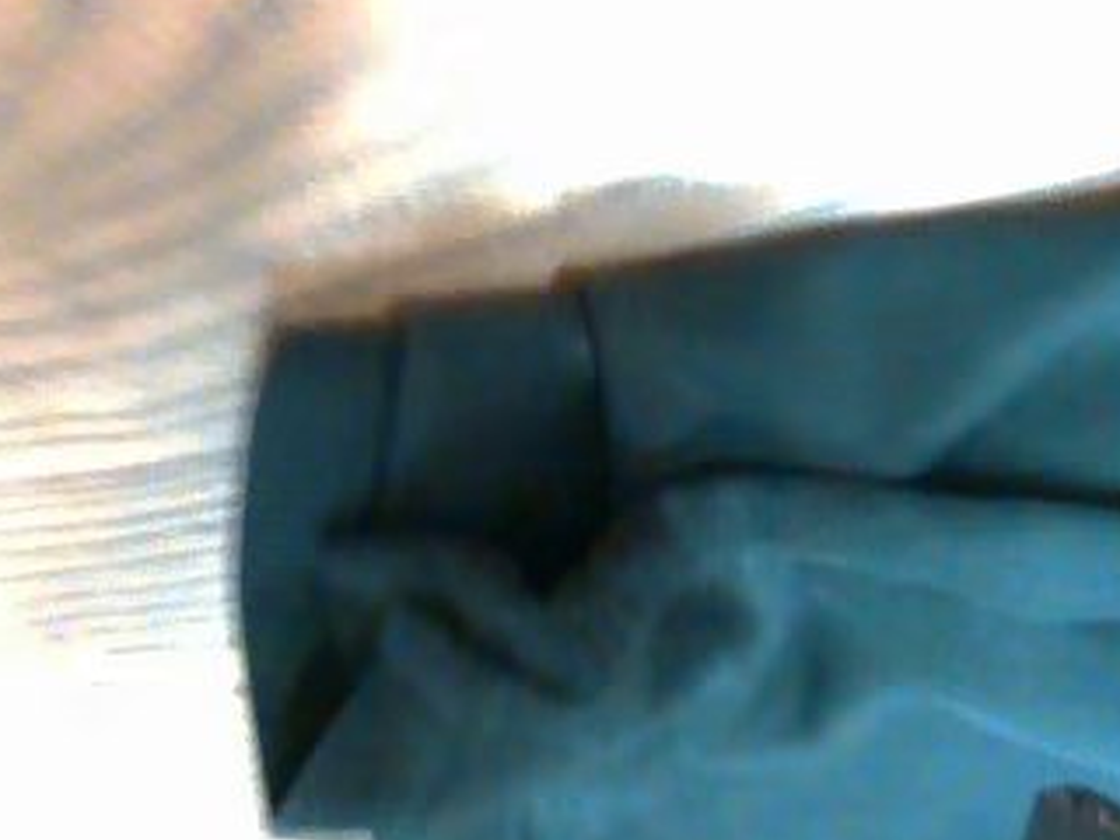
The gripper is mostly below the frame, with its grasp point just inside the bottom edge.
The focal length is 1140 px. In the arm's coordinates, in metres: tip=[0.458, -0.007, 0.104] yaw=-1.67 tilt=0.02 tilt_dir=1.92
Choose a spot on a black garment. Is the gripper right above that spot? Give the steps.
Black garment: at (782, 544)
Where the gripper would land: (497, 349)
Error right in the picture: about 0.048 m
Error up in the picture: about -0.030 m
Picture right, in the arm's axes = (cos(yaw), sin(yaw)) = (cos(-1.67), sin(-1.67)) = (-0.099, -0.995)
Picture up, in the arm's axes = (-sin(yaw), cos(yaw)) = (0.995, -0.099)
Move = error right * picture right + error up * picture up = 0.048 * (-0.099, -0.995) + (-0.030) * (0.995, -0.099) = (-0.035, -0.045) m
New position = tip + move = (0.458, -0.007) + (-0.035, -0.045) = (0.423, -0.052) m
Length of the move = sqrt((-0.035)^2 + (-0.045)^2) = 0.057 m
Lined up (within 0.02 m)? 0.057 >= 0.02, so no
